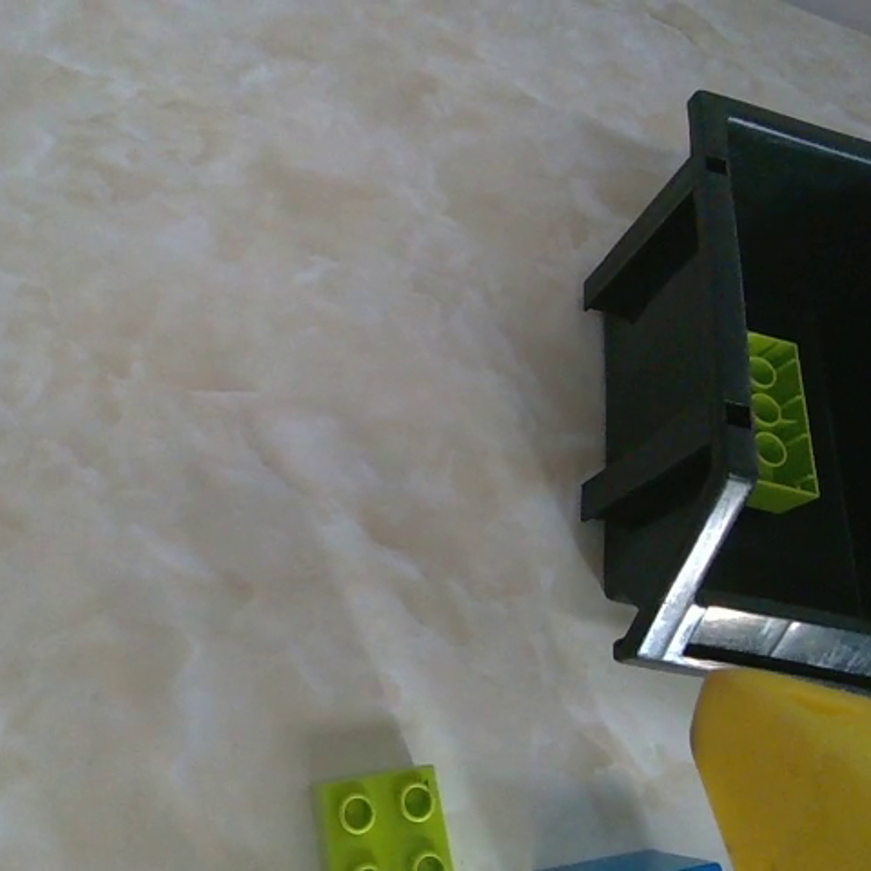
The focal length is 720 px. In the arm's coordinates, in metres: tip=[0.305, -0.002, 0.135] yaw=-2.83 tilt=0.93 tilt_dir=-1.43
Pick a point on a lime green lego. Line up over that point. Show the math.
Lime green lego: at (383, 824)
Going straight down, the gripper lands at: (241, 748)
Gap right in the image ≈ 0.035 m
Gap up in the image ≈ -0.018 m
Image right, in the arm's axes = (cos(yaw), sin(yaw)) = (cos(-2.83), sin(-2.83)) = (-0.952, -0.307)
Image up, in the arm's axes = (-sin(yaw), cos(yaw)) = (0.307, -0.952)
Move = gap right · image right + gap up · image up = 0.035 · (-0.952, -0.307) + (-0.018) · (0.307, -0.952) = (-0.039, 0.006) m
Target = tip + move = (0.305, -0.002) + (-0.039, 0.006) = (0.266, 0.004) m
Distance to move = √((-0.039)² + 0.006²) = 0.039 m
Lined up before the move (within 0.02 m)? 0.039 ≥ 0.02, so no
